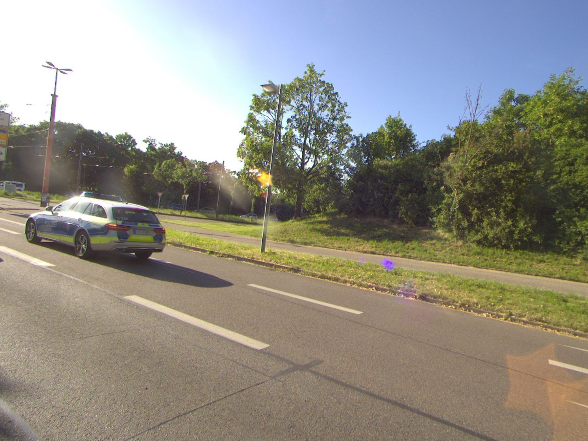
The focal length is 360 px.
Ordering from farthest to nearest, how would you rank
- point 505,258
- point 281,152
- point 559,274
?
point 281,152 > point 505,258 > point 559,274

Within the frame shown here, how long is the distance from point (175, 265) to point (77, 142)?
70.6 meters

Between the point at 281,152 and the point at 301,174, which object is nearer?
the point at 281,152

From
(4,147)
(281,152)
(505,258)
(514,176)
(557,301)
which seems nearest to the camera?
(557,301)

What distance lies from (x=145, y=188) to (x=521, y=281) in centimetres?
7455

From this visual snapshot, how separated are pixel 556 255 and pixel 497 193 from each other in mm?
4193

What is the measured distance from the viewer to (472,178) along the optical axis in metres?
18.5

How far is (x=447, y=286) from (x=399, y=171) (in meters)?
14.4

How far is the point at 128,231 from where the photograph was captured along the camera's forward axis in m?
8.67

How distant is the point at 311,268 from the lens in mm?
11493

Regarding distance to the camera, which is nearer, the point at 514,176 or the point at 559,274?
the point at 559,274

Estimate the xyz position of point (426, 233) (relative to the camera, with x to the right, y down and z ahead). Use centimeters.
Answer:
(722, 70, 1935)

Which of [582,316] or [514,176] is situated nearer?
[582,316]

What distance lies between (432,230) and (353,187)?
6501 mm

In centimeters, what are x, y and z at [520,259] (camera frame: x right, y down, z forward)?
(986, 162, 1527)

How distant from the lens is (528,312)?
7.87m

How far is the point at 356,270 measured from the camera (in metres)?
11.5

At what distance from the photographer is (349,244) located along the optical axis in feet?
63.7

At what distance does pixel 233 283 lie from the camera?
861 cm

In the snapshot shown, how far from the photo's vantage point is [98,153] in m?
69.7

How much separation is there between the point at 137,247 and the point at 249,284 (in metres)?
2.78

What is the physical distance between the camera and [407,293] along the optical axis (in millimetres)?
9417

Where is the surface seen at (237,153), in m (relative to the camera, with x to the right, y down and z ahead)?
(-4.10, -4.72, 27.09)
